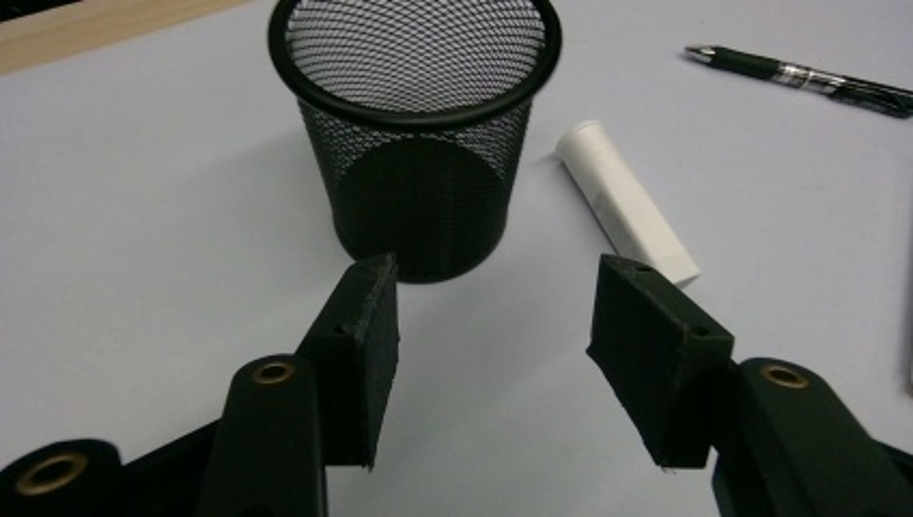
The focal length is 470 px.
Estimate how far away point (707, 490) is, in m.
0.173
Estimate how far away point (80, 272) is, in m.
0.209
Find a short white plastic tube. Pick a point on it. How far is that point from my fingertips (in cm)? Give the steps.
Where the fingertips would meet: pixel (496, 289), depth ≈ 11.4 cm
Short white plastic tube: pixel (625, 199), depth ≈ 21.3 cm
Ahead = object depth - fingertip depth = 21.3 - 11.4 = 9.9 cm
Right of the fingertips ≈ 6.7 cm
Down from the fingertips ≈ -3.5 cm
Distance = √(ahead² + right² + down²) = √(9.9² + 6.7² + (-3.5)²) = 12.5 cm
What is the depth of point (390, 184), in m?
0.156
